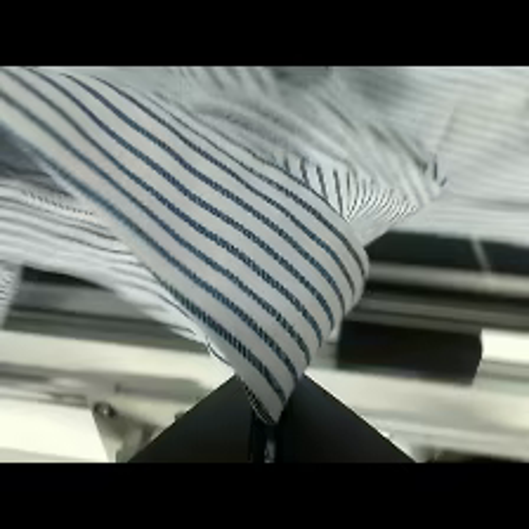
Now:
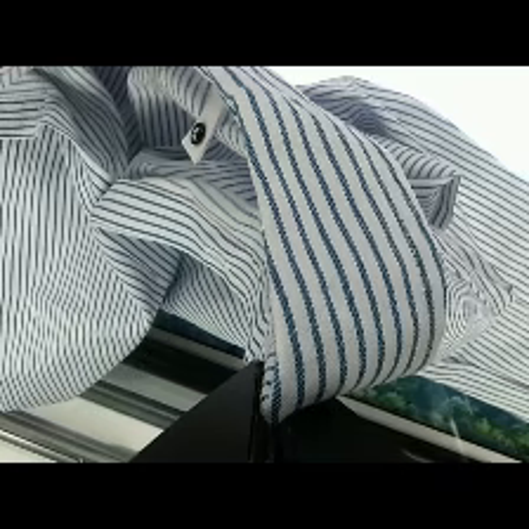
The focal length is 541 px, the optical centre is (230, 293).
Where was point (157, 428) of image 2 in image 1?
[114, 342]
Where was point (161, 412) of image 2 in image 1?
[111, 325]
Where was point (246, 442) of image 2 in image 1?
on the gripper
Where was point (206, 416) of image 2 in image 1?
on the gripper
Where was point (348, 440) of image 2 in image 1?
on the gripper
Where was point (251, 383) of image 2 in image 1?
on the gripper
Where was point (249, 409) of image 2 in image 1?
on the gripper
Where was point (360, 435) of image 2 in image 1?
on the gripper
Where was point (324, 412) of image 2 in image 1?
on the gripper
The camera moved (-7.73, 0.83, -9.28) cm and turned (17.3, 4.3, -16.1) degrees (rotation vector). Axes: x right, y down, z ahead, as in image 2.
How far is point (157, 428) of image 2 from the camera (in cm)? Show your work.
In image 1: (114, 342)
Lens distortion: small
Without the rotation = (114, 342) rotated by (-17.3, -4.3, 16.1) degrees = (27, 473)
Shift in x = 27 - 157 = -130 px
Pixels from centre = 27 - 230 = -203 px
Depth = (focal length * move right - pixels from centre * move ahead) / shift = (541 * (-7.73) - (-203) * (-9.28)) / (-130) = (-4181.93 - 1883.84) / (-130) = -6065.77 / (-130) = 46.7 cm
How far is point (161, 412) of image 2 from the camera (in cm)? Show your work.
In image 1: (111, 325)
Lens distortion: small
Without the rotation = (111, 325) rotated by (-17.3, -4.3, 16.1) degrees = (31, 453)
Shift in x = 31 - 161 = -130 px
Pixels from centre = 31 - 230 = -199 px
Depth = (focal length * move right - pixels from centre * move ahead) / shift = (541 * (-7.73) - (-199) * (-9.28)) / (-130) = (-4181.93 - 1846.72) / (-130) = -6028.65 / (-130) = 46.4 cm
